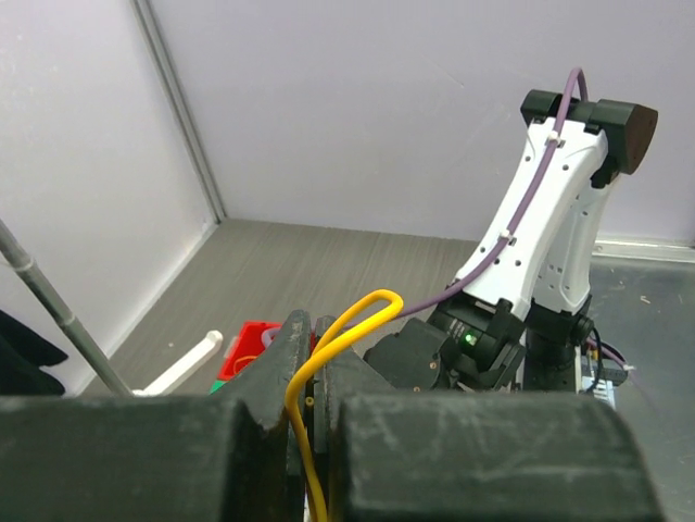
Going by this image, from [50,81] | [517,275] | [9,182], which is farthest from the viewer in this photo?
[50,81]

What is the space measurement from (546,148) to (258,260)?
715 mm

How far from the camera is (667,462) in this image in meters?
0.603

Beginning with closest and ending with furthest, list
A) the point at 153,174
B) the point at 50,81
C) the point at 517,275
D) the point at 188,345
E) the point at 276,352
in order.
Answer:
1. the point at 276,352
2. the point at 517,275
3. the point at 50,81
4. the point at 188,345
5. the point at 153,174

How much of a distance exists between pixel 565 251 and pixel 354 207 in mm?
557

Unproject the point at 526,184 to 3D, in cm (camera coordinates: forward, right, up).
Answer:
(42.9, 15.8, 6.8)

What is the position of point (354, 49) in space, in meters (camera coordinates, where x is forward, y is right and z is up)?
(0.826, 0.011, 0.371)

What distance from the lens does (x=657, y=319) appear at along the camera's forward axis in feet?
2.516

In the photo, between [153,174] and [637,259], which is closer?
[637,259]

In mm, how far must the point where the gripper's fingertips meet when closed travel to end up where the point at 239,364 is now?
616

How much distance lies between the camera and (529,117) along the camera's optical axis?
449 mm

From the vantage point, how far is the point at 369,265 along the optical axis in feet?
3.150

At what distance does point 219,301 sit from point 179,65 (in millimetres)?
495

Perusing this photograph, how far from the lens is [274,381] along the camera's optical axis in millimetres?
87

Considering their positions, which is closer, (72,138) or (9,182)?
(9,182)

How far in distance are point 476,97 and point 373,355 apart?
1.998ft

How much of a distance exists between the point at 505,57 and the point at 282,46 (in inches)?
15.33

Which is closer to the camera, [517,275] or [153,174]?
[517,275]

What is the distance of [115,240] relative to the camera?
88.2 centimetres

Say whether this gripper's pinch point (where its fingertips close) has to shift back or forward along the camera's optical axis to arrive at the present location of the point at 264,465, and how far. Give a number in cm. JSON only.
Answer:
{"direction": "back", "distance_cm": 10.1}

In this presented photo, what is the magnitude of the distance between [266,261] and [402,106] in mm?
425

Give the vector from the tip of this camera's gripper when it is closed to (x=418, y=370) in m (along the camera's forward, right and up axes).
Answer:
(0.199, 0.064, -0.061)

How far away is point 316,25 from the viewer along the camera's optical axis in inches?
32.15

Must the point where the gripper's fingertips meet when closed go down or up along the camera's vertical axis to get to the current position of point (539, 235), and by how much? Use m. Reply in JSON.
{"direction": "up", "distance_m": 0.040}

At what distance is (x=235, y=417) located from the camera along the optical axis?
3.8 cm

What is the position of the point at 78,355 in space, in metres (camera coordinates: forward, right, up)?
(0.819, -0.490, -0.171)

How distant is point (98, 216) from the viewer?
33.11 inches
